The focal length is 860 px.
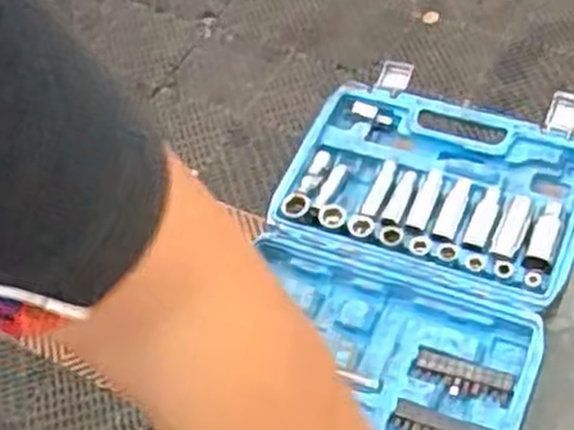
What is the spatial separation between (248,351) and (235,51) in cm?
153.0

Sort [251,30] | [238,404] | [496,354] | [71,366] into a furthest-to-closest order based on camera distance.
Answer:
[251,30] > [71,366] > [496,354] > [238,404]

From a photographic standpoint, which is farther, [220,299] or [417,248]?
[417,248]

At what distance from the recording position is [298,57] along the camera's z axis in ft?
5.913

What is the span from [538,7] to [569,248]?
4.313 feet

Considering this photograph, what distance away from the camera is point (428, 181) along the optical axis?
0.794 metres

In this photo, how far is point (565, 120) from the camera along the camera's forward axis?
2.737ft

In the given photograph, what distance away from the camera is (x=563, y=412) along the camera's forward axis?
67.7cm

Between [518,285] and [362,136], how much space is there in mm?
225

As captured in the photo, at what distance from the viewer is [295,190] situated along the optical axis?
2.674 ft

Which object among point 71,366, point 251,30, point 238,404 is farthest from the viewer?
point 251,30

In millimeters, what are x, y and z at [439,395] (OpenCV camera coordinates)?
(122, 145, 684)

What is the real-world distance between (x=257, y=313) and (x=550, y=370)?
0.420m

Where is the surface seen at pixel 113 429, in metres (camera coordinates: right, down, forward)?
(-0.281, 0.349, 1.434)

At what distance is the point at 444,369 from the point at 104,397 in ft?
2.983

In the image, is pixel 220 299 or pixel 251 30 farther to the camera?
pixel 251 30

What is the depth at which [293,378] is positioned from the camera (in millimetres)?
371

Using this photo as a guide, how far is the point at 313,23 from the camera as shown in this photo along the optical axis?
6.425 feet

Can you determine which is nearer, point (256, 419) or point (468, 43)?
point (256, 419)

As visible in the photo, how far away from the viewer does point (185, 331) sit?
343 mm

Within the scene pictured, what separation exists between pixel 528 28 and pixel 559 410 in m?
1.392

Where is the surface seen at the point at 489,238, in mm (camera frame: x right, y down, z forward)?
(179, 20, 752)

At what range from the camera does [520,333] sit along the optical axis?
70.1 cm
